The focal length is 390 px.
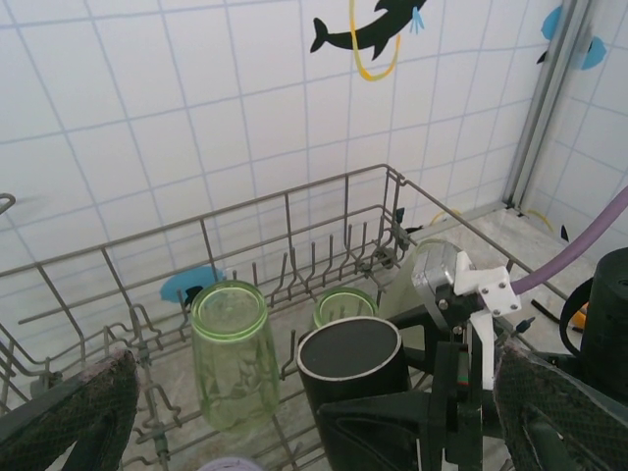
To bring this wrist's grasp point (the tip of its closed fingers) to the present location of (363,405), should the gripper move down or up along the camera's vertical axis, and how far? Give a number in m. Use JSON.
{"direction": "down", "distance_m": 0.071}

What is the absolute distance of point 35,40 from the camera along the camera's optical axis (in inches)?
13.14

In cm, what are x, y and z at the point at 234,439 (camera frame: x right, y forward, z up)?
(-8.1, 39.4, -20.8)

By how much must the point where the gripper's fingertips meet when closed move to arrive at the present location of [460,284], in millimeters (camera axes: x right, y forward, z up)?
(80, 117, 7)

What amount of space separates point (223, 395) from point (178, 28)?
35.0 centimetres

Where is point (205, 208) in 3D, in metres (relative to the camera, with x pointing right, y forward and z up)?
(-0.139, 0.498, 0.037)

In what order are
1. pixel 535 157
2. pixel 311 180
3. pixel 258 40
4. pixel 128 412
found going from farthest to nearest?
pixel 535 157, pixel 311 180, pixel 258 40, pixel 128 412

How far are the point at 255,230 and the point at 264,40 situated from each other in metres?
0.246

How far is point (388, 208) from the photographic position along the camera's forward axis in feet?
2.133

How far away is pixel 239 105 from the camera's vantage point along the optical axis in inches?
17.52

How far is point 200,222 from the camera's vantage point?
501mm

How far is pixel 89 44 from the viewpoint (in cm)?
35.2

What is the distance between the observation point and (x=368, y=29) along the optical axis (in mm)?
465

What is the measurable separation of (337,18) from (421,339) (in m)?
0.365

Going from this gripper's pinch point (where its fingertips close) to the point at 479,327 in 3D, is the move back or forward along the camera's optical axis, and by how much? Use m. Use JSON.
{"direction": "forward", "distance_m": 0.121}

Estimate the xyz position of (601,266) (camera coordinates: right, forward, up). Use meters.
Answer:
(0.150, 0.197, -0.015)

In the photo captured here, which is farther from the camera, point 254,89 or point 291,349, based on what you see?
point 291,349

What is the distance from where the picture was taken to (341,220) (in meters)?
0.613

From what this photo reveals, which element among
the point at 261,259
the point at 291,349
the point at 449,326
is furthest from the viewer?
the point at 261,259

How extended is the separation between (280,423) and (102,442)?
13.91 inches

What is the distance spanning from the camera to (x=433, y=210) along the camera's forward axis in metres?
0.707

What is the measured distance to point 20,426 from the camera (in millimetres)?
60

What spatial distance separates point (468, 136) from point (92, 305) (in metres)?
0.623

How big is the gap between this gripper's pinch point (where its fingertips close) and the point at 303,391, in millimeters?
363

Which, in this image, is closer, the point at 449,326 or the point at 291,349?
the point at 449,326

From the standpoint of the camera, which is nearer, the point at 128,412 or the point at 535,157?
the point at 128,412
